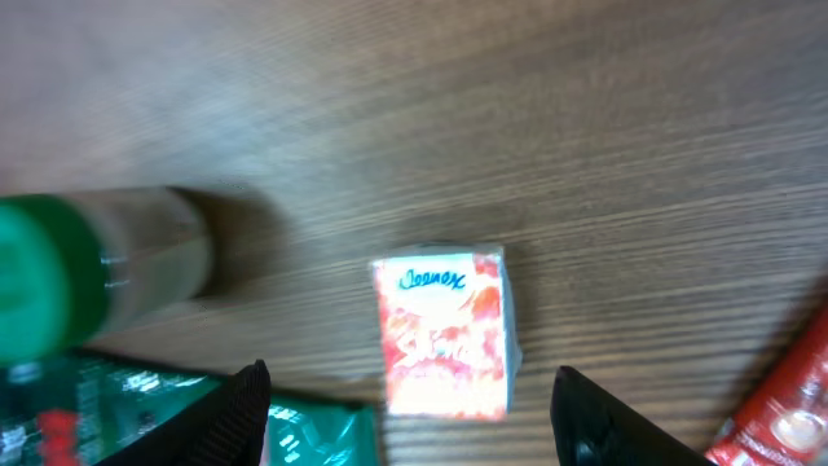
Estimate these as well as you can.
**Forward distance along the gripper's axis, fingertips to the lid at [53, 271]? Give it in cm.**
Around 6.3 centimeters to go.

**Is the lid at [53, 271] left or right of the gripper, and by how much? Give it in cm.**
13.4 centimeters to the left to line up with the lid at [53, 271].

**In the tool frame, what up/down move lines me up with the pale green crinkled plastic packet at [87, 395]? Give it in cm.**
The TCP, moving up or down in the end effector's frame to center on the pale green crinkled plastic packet at [87, 395], needs to go 13.5 centimeters down.

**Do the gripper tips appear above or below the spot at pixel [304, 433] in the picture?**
In the picture, the gripper tips are above the spot at pixel [304, 433].

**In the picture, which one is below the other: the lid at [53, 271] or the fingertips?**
In the picture, the fingertips are below the lid at [53, 271].

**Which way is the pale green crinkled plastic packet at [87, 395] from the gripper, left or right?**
Should be left.

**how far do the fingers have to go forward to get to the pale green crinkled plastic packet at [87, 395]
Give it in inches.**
Close to 4.9 inches.

